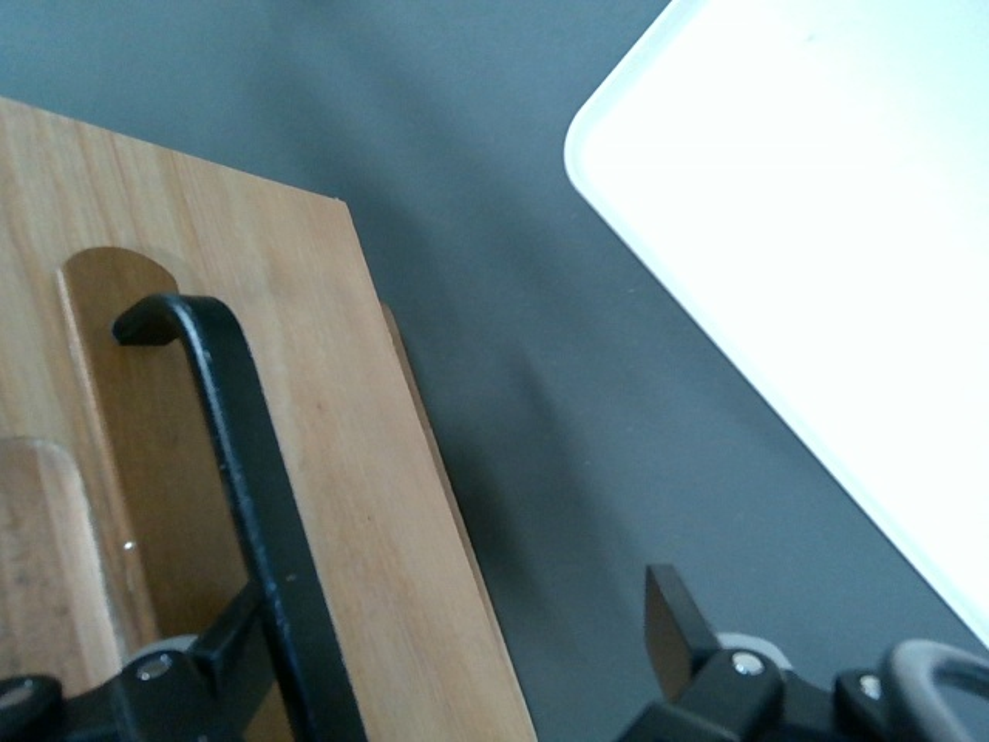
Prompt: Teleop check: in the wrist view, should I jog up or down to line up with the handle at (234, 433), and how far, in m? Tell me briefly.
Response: Approximately 0.043 meters up.

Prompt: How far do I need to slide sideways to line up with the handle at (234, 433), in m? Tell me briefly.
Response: Roughly 0.048 meters to the left.

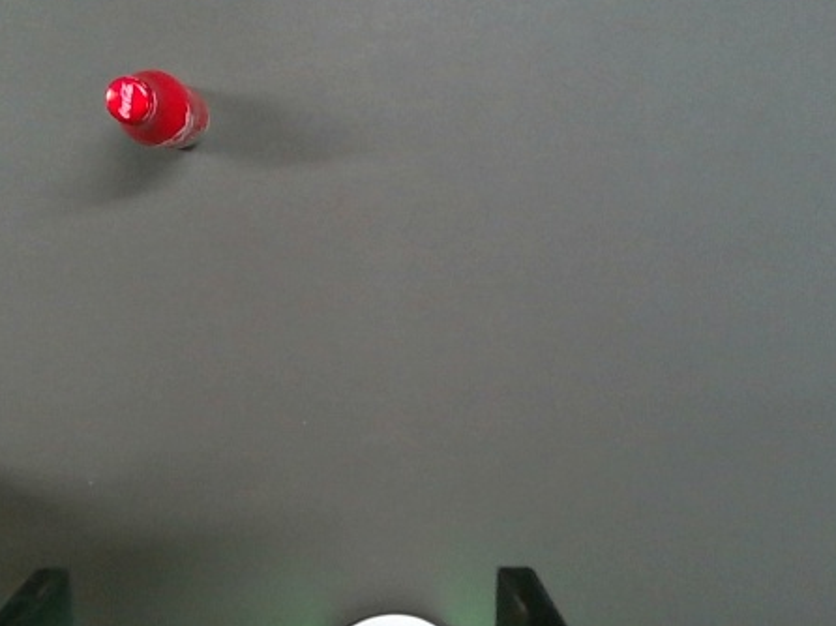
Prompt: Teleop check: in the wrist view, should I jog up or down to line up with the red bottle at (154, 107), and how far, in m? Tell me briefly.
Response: Approximately 0.156 meters up.

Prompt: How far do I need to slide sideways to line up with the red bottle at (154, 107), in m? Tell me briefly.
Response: Roughly 0.098 meters to the left.

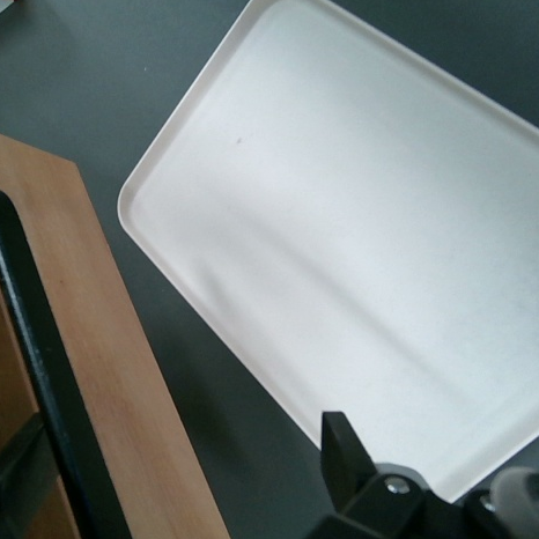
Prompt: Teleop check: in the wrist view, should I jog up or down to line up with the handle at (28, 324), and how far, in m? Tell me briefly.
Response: Approximately 0.038 meters up.

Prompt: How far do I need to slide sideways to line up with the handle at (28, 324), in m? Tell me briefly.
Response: Roughly 0.046 meters to the left.

